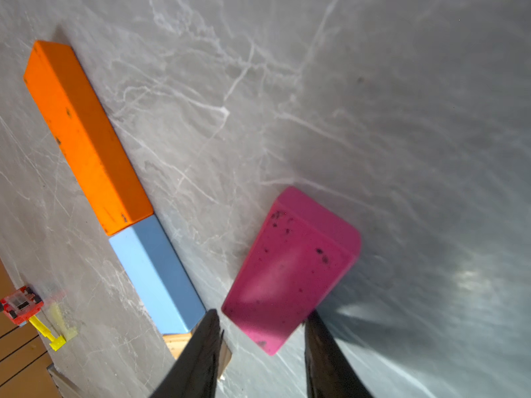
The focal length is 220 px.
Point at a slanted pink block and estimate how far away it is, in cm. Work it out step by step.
Location: (305, 249)
Edges: (253, 244), (322, 299)
Size in pixels = √((322 - 253)² + (299 - 244)²) = 88 px
True size ≈ 2.8 cm
Depth = focal length · true size / size in pixels = 220 · 2.8 / 88 = 7.0 cm
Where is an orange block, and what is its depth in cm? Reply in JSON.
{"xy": [55, 79], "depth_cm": 10.2}
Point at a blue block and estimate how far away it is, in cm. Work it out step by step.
Location: (141, 245)
Edges: (131, 225), (188, 332)
Size in pixels = √((188 - 131)² + (332 - 225)²) = 121 px
True size ≈ 5.9 cm
Depth = focal length · true size / size in pixels = 220 · 5.9 / 121 = 10.7 cm
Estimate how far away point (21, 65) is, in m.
0.139
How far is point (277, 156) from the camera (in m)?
0.080
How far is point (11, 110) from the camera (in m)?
0.164
